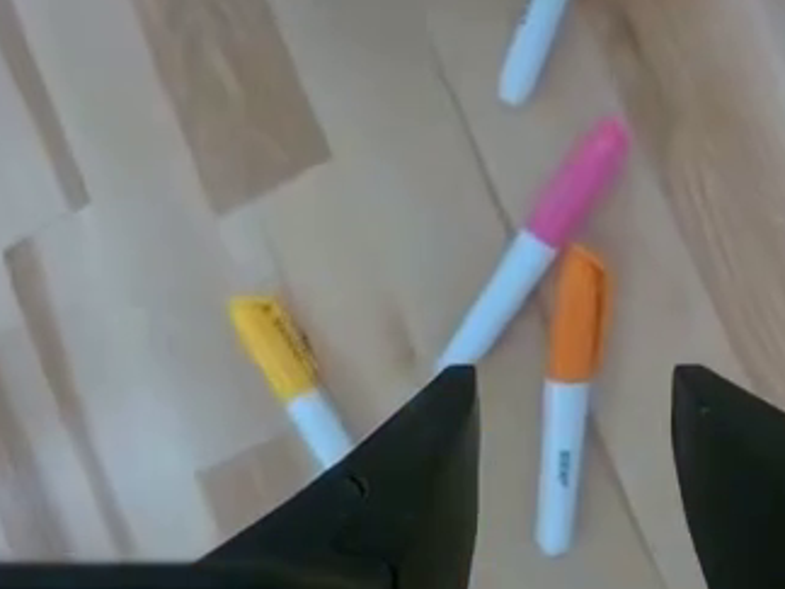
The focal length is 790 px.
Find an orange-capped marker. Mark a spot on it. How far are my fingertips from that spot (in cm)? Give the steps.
Where the fingertips would meet: at (574, 391), depth ≈ 10.9 cm
Orange-capped marker: at (580, 323), depth ≈ 22.0 cm
Ahead = object depth − fingertip depth = 22.0 − 10.9 = 11.1 cm
Right of the fingertips ≈ 1.2 cm
Down from the fingertips ≈ 0.0 cm
Total distance = √(ahead² + right² + down²) = √(11.1² + 1.2² + 0.0²) = 11.2 cm
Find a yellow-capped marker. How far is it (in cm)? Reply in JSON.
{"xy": [272, 340], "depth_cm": 24.6}
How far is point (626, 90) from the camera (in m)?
0.223
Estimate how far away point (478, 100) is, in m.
0.235
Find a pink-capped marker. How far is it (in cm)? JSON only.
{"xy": [589, 168], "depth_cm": 21.5}
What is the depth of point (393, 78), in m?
0.241
